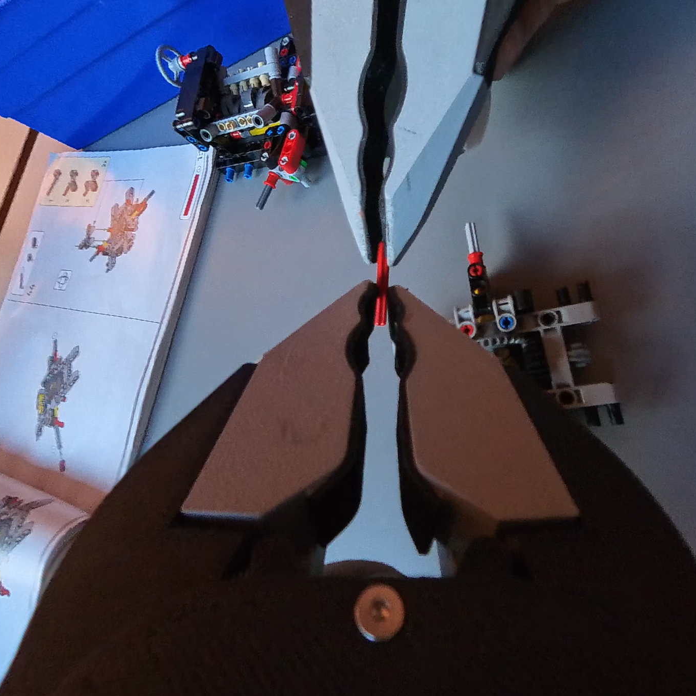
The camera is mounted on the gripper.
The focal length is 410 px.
From the camera's point of view, which is nearer: pixel (x=432, y=329) or pixel (x=391, y=189)?

Pixel (x=432, y=329) sits closer.

Find how much deeper pixel (x=45, y=293) is than pixel (x=254, y=276) in this image.

About 3.4 in further away.

How far apart, point to point, are pixel (x=432, y=329) and pixel (x=301, y=391)?

roughly 1.5 in

For this image, determine the depth of pixel (x=301, y=391).

The camera is 3.5 in from pixel (x=301, y=391).

distance from camera to pixel (x=452, y=443)?

Pixel (x=452, y=443) sits about 3.0 in away.

Find the depth of pixel (x=479, y=78).

I'd estimate 4.4 in.

